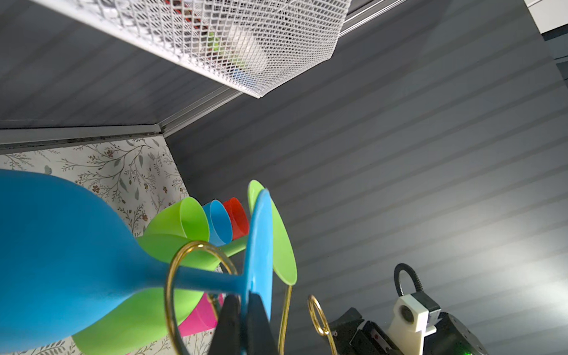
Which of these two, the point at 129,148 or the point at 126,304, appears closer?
the point at 126,304

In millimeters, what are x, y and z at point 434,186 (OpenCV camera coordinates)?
(372, 16, 791)

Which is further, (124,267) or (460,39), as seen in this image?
(460,39)

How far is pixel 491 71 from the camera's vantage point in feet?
2.41

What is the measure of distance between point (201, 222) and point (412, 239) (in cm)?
58.0

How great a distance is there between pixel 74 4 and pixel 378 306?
0.93 meters

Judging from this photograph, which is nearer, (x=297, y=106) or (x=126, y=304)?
(x=126, y=304)

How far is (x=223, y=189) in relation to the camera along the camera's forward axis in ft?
2.80

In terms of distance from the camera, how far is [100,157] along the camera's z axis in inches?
20.24

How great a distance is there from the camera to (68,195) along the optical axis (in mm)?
114

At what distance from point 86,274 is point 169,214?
34.5cm

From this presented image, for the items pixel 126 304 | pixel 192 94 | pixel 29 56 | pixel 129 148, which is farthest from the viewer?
pixel 192 94

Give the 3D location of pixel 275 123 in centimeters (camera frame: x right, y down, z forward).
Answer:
(-2.9, -14.6, 80.2)

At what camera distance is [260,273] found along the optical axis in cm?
11.6

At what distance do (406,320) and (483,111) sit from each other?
1.811ft

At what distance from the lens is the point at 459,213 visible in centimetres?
79.8

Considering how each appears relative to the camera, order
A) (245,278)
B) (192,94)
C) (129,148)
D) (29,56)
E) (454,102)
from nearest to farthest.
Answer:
(245,278)
(29,56)
(129,148)
(192,94)
(454,102)

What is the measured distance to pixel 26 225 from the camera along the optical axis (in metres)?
0.10

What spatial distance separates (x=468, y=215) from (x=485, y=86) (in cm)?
29.6

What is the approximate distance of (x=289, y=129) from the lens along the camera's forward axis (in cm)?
80.1

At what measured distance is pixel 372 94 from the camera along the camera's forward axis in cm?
76.6

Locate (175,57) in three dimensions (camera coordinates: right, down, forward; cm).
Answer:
(-5.6, -5.8, 13.5)

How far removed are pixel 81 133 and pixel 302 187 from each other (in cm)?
56.1
